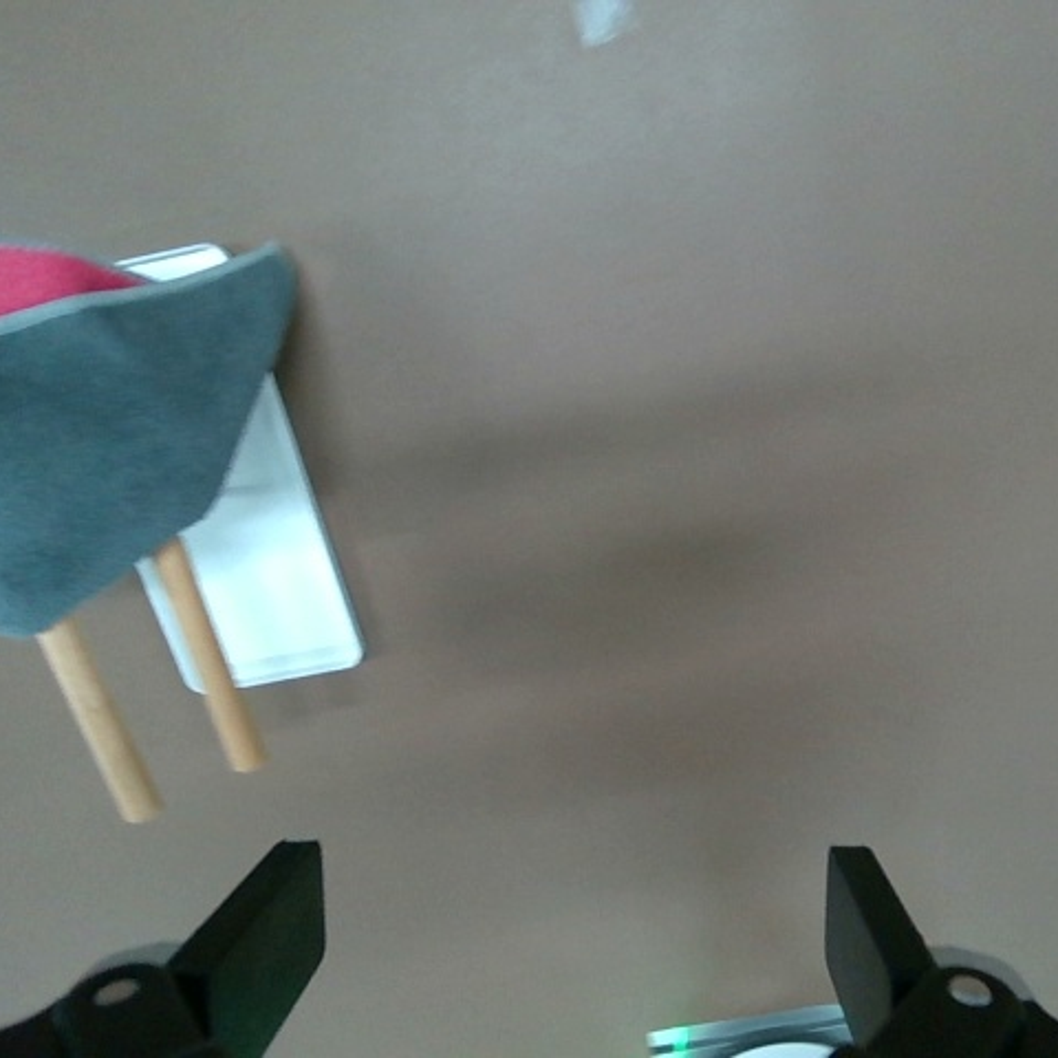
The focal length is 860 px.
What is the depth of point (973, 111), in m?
0.413
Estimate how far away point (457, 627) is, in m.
0.501
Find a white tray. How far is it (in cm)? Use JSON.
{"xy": [265, 567], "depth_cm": 48.3}
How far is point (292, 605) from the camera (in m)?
0.491
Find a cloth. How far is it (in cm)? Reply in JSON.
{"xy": [89, 391], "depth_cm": 33.6}
